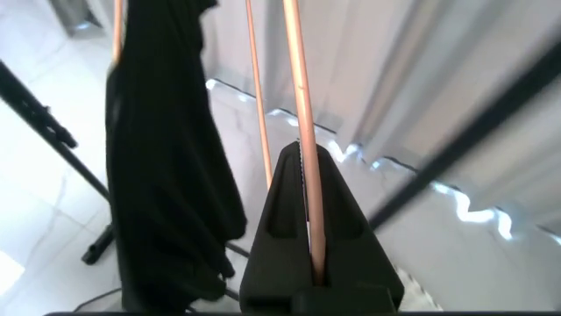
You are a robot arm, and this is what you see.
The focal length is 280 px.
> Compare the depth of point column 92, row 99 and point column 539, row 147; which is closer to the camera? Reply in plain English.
Point column 539, row 147, I think.
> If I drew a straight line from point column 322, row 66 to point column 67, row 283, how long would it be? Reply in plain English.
Approximately 123.1 cm.
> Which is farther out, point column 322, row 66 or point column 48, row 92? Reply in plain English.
Farther: point column 48, row 92
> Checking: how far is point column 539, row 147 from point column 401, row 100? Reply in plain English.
Roughly 45.1 cm.
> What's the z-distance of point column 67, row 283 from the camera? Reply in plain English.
It's 97.5 cm away.
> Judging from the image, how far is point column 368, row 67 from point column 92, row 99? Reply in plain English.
Approximately 130.0 cm.
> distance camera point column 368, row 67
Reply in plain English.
Estimated at 103.5 cm.
